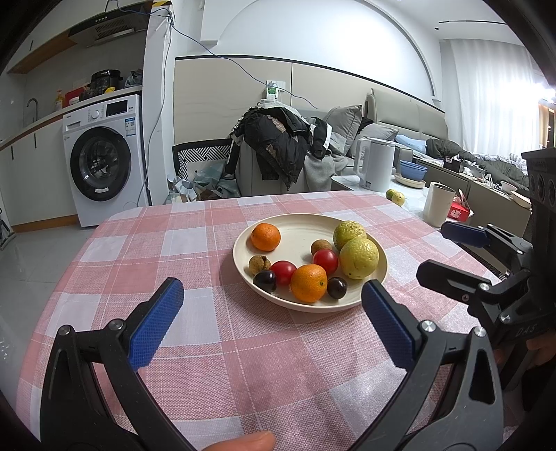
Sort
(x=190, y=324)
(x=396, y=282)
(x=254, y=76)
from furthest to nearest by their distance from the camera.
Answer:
(x=254, y=76) → (x=396, y=282) → (x=190, y=324)

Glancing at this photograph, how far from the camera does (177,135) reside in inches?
79.31

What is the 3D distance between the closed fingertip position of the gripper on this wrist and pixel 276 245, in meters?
0.217

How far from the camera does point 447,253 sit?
1.153ft

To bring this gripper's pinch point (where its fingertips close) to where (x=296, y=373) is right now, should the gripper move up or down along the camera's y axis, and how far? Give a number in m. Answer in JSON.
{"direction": "down", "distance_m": 0.120}

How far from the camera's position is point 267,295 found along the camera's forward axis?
23.4 cm

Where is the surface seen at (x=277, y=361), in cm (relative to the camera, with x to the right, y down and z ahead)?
(0.5, 14.7, 18.3)

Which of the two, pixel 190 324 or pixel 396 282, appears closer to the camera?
pixel 190 324

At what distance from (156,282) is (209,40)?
2346 mm

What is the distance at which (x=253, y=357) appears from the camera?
187mm

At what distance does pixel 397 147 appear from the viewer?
5.736ft

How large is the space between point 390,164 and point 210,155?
182.5 centimetres

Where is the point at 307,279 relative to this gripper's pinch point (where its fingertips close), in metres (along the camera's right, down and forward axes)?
(0.041, 0.039, 0.112)

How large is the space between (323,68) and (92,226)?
2920 mm

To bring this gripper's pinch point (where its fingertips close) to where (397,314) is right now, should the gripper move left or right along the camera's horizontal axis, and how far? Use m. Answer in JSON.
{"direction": "right", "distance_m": 0.052}

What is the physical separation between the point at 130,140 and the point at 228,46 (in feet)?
4.905

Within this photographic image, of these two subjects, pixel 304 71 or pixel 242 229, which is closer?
pixel 242 229

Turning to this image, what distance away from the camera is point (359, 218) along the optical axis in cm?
48.9

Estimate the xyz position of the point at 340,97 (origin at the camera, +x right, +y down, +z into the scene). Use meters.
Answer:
(0.865, -1.531, 2.309)

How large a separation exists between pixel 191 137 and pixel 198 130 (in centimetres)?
10.7

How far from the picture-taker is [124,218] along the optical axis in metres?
0.442

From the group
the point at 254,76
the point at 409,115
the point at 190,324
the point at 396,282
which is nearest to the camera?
the point at 190,324

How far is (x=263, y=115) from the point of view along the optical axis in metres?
1.380

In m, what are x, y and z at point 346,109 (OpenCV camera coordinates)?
(0.721, -1.054, 1.794)

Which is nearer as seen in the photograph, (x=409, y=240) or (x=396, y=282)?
(x=396, y=282)

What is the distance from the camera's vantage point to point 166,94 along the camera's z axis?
4.321ft

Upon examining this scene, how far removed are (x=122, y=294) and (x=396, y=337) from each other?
325mm
